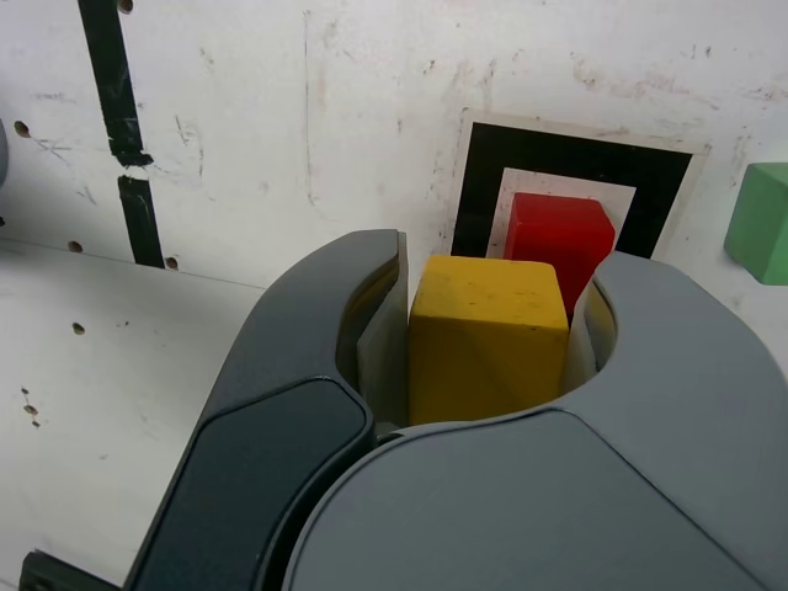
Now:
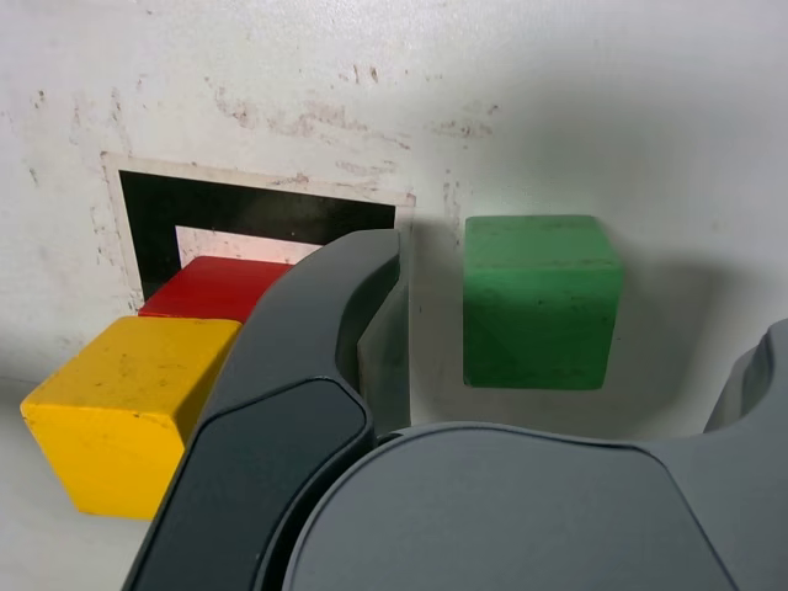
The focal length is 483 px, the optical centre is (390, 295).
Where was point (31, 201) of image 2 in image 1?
[389, 146]
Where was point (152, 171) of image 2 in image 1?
[500, 123]
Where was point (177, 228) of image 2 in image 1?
[505, 169]
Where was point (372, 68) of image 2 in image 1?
[708, 47]
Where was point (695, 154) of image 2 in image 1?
out of view
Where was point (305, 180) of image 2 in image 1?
[625, 132]
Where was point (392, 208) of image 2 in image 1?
[689, 156]
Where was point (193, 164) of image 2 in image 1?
[537, 118]
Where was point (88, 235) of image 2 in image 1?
[426, 174]
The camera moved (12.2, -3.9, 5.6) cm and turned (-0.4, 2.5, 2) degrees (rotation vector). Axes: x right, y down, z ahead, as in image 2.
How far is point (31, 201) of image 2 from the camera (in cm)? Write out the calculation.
Same point in image 1: (389, 146)
Lens distortion: small
Corrected for the turn = (389, 146) rotated by (0.4, -2.5, -2) degrees = (363, 143)
Shift in x = 363 - 31 = 332 px
Pixels from centre = 363 - 390 = -27 px
Depth = (focal length × move right - pixels from centre × move ahead) / shift = (483 × 12.2 - (-27) × 5.6) / 332 = (5892.6 - (-151.2)) / 332 = 6043.8 / 332 = 18.2 cm
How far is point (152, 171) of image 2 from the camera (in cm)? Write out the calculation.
Same point in image 1: (500, 123)
Lens distortion: small
Corrected for the turn = (500, 123) rotated by (0.4, -2.5, -2) degrees = (472, 117)
Shift in x = 472 - 152 = 320 px
Pixels from centre = 472 - 390 = 82 px
Depth = (focal length × move right - pixels from centre × move ahead) / shift = (483 × 12.2 - 82 × 5.6) / 320 = (5892.6 - 459.2) / 320 = 5433.4 / 320 = 17.0 cm
